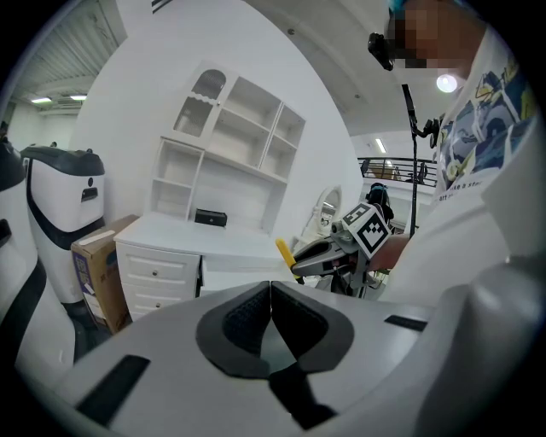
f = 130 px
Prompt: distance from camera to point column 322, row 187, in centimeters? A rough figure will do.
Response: 155 centimeters

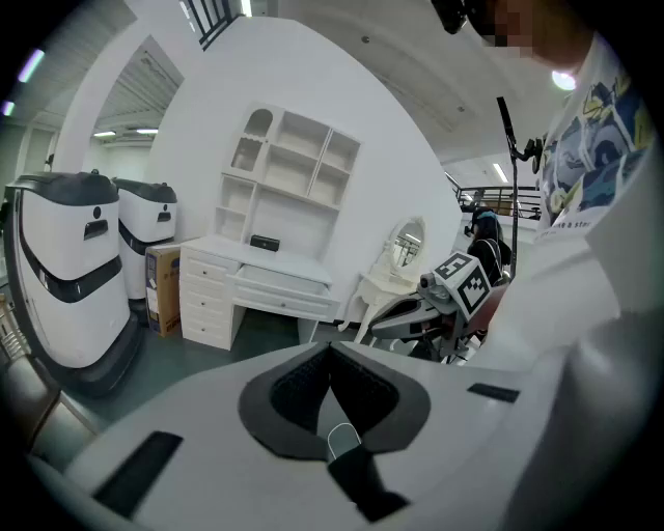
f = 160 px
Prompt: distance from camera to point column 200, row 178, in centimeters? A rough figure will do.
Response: 105 centimeters

